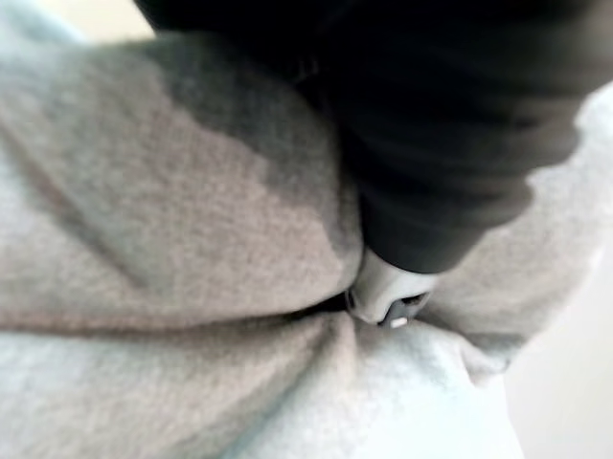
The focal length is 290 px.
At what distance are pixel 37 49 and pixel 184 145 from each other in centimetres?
3.6

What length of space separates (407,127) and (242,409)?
0.085 meters

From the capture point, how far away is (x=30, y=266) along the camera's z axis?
2.50 inches

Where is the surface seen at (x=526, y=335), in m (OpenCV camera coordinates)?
(0.074, 0.035, 0.103)

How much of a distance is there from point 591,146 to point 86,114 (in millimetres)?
123

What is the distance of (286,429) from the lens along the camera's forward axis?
8.5cm

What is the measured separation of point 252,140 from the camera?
7.1 centimetres

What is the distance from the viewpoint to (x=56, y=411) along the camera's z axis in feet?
0.209

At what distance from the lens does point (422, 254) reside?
78 mm

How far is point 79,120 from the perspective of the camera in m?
0.063

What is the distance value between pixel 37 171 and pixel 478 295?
0.416ft

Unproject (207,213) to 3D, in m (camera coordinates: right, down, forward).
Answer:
(-0.026, -0.006, 0.071)

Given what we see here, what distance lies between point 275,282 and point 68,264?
0.047m

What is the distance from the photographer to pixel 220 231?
0.072 metres

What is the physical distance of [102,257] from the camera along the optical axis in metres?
0.068

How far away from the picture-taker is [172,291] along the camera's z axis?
0.242 feet

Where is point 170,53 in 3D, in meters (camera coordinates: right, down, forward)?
(-0.032, -0.041, 0.065)
